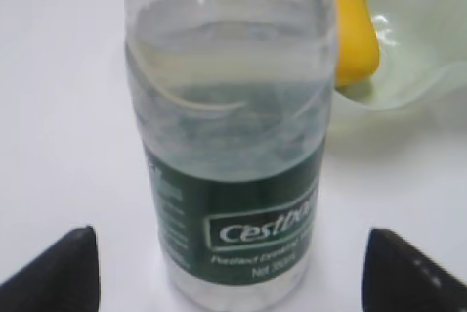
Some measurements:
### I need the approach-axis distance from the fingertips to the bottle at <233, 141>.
16 mm

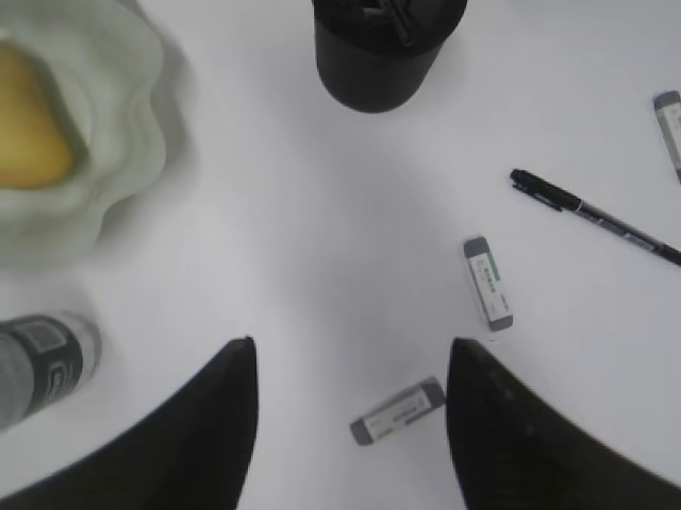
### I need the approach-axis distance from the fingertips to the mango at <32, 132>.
212 mm

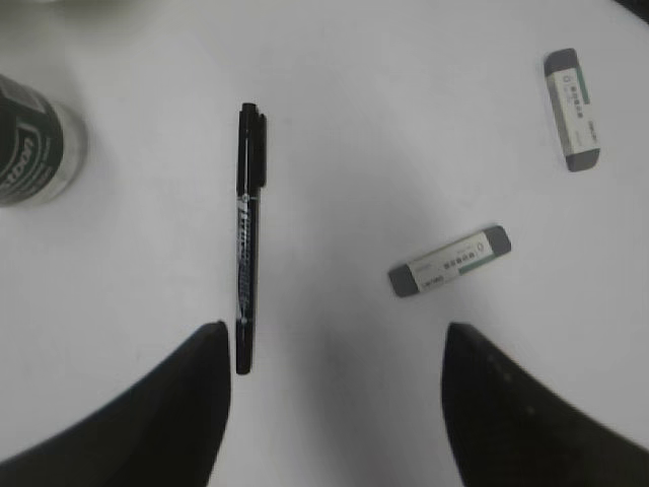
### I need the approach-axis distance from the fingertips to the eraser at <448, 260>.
139 mm

